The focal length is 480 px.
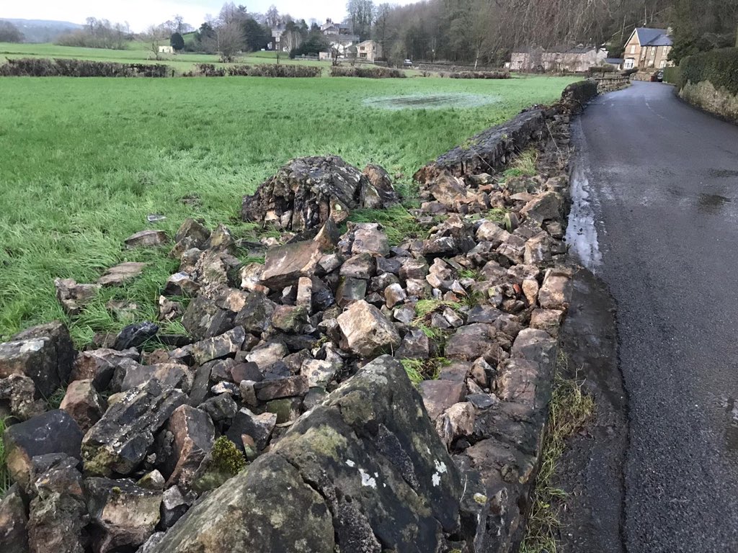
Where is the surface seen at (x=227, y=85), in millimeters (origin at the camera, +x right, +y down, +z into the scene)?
(-10766, -14546, 36406)

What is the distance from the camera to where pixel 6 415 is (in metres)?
2.91

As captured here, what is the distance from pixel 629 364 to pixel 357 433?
3179mm

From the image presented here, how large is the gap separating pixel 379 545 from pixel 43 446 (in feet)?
6.53

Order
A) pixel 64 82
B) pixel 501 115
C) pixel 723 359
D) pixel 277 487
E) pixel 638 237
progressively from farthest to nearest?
pixel 64 82 → pixel 501 115 → pixel 638 237 → pixel 723 359 → pixel 277 487

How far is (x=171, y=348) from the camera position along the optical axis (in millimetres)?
3947

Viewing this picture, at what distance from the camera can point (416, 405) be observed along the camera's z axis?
6.21 feet

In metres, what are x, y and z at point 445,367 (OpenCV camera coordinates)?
(0.56, 0.66, 3.47)

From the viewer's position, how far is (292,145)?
12211 millimetres

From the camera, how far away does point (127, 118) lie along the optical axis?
17.7 metres

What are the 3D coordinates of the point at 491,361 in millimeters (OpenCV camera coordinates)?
(908, 630, 3561)

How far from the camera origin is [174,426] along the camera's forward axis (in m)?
2.58

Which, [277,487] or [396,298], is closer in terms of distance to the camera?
[277,487]

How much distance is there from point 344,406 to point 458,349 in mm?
2115

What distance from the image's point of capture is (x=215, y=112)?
19.7 metres

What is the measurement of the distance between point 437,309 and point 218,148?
9.33 metres

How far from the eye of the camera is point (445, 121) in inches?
669

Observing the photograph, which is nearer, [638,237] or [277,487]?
[277,487]

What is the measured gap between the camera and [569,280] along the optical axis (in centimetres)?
468

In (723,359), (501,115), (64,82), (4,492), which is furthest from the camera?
(64,82)

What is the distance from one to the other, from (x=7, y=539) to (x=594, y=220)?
308 inches

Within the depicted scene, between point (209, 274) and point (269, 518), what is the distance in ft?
12.6

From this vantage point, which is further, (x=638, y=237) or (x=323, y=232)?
(x=638, y=237)
